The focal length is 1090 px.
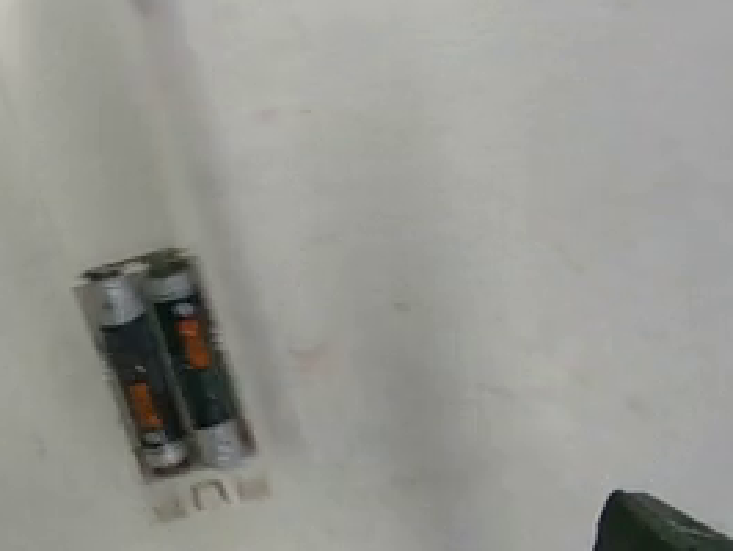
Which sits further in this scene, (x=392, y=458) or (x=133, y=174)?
(x=392, y=458)

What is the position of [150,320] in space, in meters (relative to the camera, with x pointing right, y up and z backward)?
(-0.042, -0.009, -0.210)

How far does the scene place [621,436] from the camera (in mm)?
258

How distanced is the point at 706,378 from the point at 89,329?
140mm

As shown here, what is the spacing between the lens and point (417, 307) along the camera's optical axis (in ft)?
0.785

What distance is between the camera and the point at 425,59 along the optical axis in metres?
0.221

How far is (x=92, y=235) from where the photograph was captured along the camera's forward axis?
22.4 centimetres

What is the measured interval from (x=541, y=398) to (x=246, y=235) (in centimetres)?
7.8

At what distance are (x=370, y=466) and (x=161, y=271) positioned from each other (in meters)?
0.074

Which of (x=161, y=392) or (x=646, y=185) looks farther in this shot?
(x=646, y=185)

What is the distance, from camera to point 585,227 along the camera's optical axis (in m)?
0.238

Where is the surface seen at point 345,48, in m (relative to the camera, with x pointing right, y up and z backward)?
(-0.004, 0.044, -0.218)

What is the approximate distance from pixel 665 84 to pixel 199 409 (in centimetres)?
11.5

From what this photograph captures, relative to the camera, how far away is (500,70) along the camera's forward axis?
0.223 metres

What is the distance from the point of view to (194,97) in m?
0.217

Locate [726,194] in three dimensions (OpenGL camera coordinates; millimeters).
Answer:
(76, 17, -239)

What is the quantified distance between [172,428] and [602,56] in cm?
11.4

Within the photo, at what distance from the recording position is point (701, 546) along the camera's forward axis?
0.116 metres

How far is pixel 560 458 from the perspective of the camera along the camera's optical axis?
0.258 meters

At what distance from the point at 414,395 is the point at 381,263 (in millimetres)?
33
